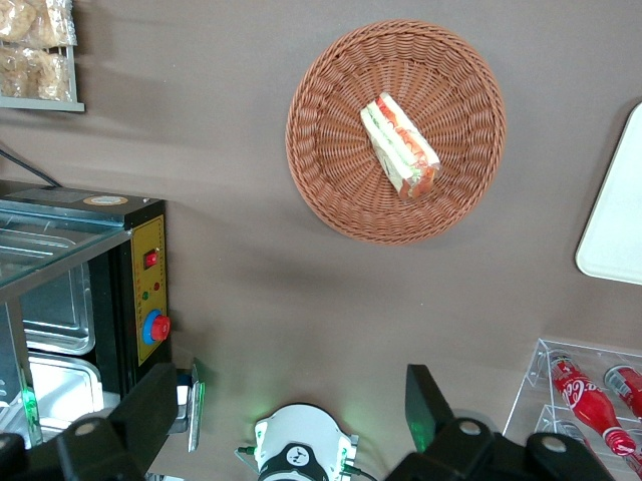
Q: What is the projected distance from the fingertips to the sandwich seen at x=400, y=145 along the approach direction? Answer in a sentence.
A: Depth-wise, along the approach, the sandwich seen at x=400, y=145 lies in front of the fingers by 33.8 centimetres.
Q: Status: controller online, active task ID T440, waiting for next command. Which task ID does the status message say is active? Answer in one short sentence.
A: The active task ID is T440.
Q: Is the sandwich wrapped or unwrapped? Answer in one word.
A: Wrapped
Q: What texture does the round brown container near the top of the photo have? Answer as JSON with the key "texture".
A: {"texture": "woven"}
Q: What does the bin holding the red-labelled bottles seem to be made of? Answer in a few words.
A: Clear plastic
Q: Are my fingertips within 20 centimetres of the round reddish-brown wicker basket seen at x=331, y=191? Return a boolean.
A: false
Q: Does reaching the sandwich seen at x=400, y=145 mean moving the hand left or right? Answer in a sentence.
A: For alignment with the sandwich seen at x=400, y=145, the direction of travel is right.
